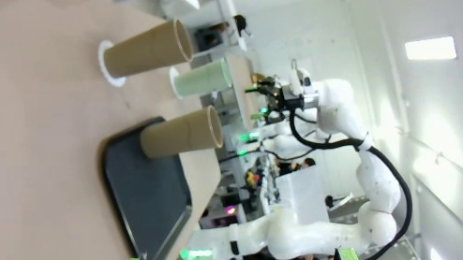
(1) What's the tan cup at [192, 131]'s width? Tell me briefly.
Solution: The tan cup at [192, 131] measures 69 millimetres across.
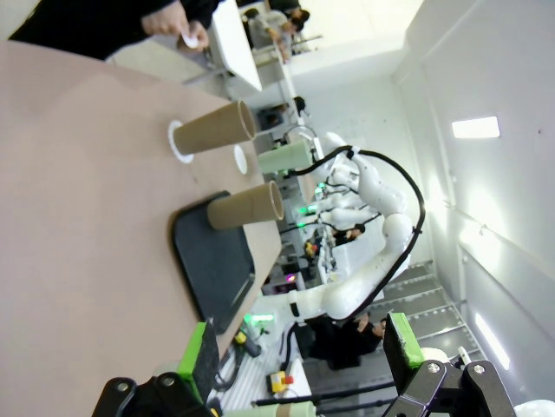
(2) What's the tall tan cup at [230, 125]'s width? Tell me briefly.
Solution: The tall tan cup at [230, 125] measures 71 millimetres across.
